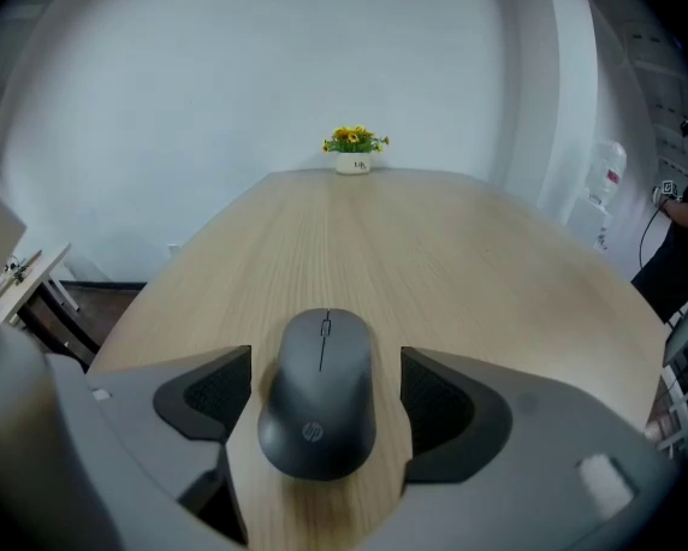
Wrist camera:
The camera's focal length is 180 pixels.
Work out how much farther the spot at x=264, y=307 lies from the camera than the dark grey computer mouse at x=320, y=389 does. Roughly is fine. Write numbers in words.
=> Seven centimetres.
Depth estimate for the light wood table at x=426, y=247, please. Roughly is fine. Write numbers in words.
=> Twenty-four centimetres.
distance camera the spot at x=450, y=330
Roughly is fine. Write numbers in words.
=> Fourteen centimetres.
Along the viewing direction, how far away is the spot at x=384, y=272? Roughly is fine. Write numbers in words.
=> Twenty centimetres.
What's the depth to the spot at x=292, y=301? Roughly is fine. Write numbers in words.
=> Sixteen centimetres.
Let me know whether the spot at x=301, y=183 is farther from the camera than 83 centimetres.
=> No.
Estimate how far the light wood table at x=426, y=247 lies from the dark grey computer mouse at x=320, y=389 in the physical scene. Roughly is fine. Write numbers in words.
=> Twenty-two centimetres.
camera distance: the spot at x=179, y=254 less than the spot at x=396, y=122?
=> Yes.
